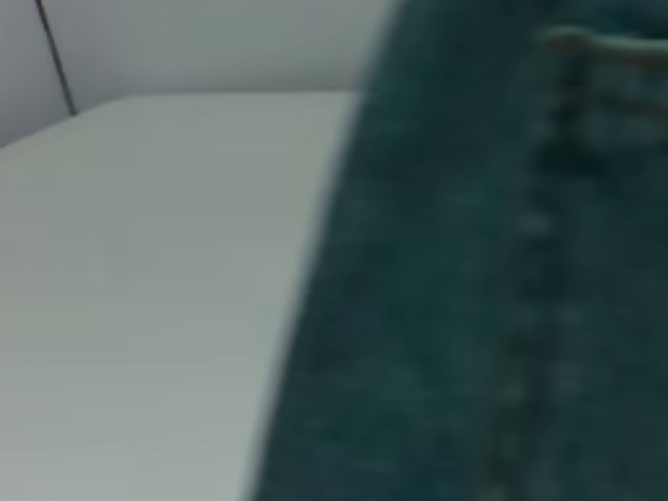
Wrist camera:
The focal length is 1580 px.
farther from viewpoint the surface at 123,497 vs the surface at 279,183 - The surface at 279,183
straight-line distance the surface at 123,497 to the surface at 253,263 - 19 cm
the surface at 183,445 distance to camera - 50 cm
